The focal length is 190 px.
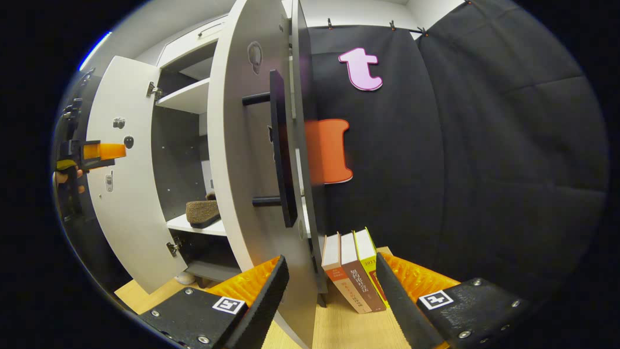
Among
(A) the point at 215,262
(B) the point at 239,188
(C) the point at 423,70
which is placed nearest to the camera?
(B) the point at 239,188

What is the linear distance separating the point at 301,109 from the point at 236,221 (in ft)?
0.937

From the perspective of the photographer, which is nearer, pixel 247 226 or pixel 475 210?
pixel 247 226

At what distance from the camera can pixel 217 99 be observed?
11.5cm

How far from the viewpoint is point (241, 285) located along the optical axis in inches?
3.79

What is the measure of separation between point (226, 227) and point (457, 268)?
113.3cm

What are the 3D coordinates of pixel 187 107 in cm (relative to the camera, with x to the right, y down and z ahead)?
(-49.0, -29.0, 57.4)

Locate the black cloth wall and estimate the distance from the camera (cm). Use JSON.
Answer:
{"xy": [479, 147], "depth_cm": 56.1}

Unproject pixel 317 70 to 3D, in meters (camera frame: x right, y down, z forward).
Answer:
(0.024, -0.561, 0.762)

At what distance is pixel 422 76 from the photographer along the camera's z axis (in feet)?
2.295

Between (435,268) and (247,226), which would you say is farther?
(435,268)

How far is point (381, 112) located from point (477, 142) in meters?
0.485

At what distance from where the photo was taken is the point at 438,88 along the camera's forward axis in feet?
2.243

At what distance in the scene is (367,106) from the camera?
764mm

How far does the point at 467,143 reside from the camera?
2.016 ft

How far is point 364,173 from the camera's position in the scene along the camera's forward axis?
2.633ft

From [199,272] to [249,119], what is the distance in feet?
2.149

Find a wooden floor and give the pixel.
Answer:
(344, 341)

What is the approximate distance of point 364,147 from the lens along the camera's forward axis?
2.589ft
